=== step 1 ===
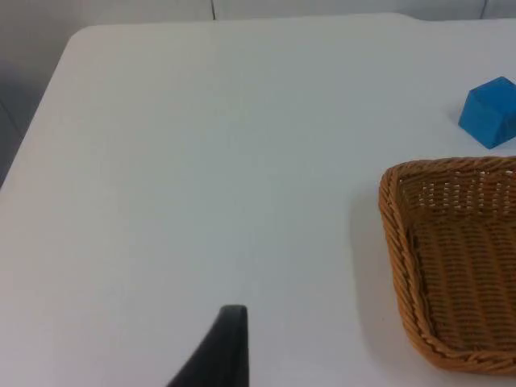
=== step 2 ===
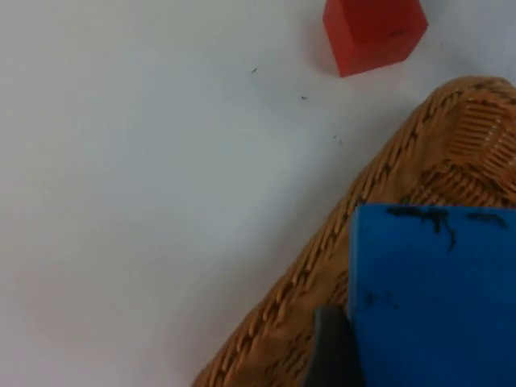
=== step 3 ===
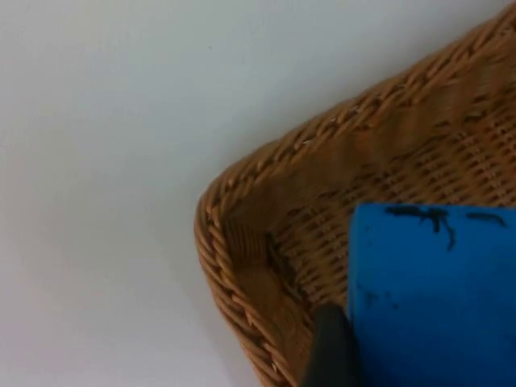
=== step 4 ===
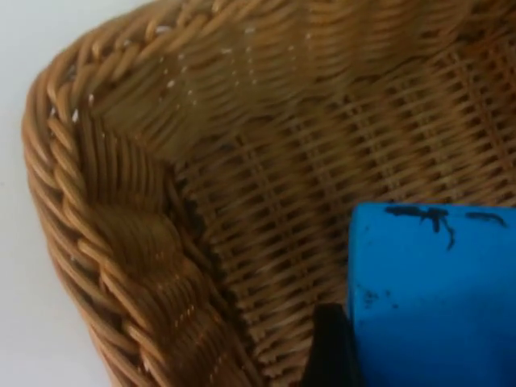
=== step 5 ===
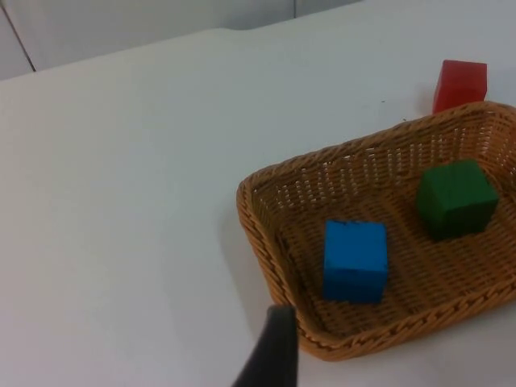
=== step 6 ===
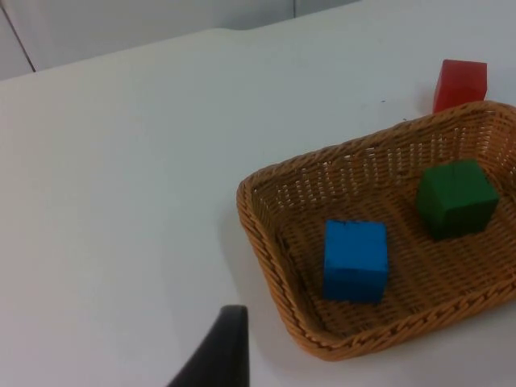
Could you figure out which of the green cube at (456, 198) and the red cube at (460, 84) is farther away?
the red cube
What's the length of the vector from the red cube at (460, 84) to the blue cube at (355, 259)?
27.2 cm
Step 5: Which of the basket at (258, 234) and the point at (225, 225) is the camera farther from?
the point at (225, 225)
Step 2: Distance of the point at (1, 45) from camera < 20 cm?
no
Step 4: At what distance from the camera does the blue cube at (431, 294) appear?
10.6 cm
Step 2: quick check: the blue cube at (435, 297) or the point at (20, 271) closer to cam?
the blue cube at (435, 297)
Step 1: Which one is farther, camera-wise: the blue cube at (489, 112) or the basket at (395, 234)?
the blue cube
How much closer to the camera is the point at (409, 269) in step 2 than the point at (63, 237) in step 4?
2.7 cm
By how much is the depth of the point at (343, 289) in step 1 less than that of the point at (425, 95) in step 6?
17.4 cm
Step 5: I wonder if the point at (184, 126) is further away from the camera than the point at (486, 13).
no
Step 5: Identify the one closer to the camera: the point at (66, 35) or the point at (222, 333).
the point at (222, 333)
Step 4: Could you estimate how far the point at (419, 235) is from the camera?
10.7 cm
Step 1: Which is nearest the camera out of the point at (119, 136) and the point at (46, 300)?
the point at (46, 300)
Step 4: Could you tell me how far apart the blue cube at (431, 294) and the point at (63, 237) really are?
9.0 cm
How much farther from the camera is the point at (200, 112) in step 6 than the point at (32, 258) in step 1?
14.5 cm
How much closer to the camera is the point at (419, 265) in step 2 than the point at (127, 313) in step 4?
2.7 cm
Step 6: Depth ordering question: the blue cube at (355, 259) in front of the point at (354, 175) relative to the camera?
yes
